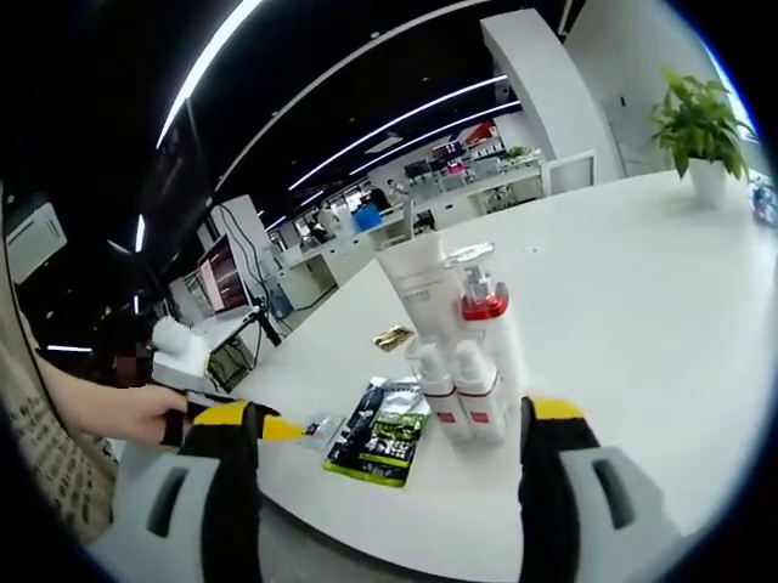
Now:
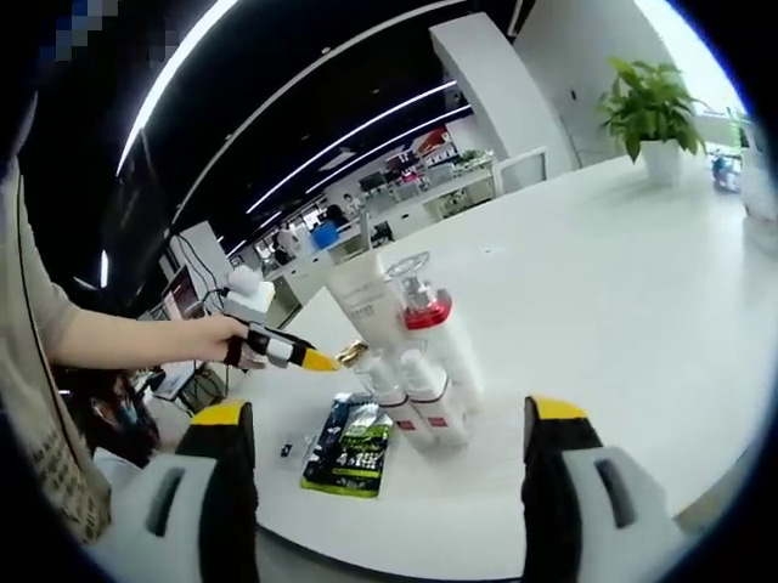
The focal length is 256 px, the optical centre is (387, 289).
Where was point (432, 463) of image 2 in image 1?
[465, 457]
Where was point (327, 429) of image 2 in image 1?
[359, 412]
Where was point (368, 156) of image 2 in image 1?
[415, 143]
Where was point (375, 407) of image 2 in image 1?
[411, 395]
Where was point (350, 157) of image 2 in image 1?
[397, 142]
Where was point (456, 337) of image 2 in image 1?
[509, 332]
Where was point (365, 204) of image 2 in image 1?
[409, 191]
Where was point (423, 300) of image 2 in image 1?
[483, 292]
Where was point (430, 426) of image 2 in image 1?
[471, 421]
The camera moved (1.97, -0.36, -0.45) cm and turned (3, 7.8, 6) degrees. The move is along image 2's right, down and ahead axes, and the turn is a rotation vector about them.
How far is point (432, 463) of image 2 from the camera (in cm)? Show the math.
In image 1: (465, 457)
Lens distortion: too large to triangulate
Depth ≈ 20.0 cm
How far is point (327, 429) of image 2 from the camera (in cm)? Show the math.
In image 1: (359, 412)
Lens distortion: too large to triangulate
Depth ≈ 30.2 cm
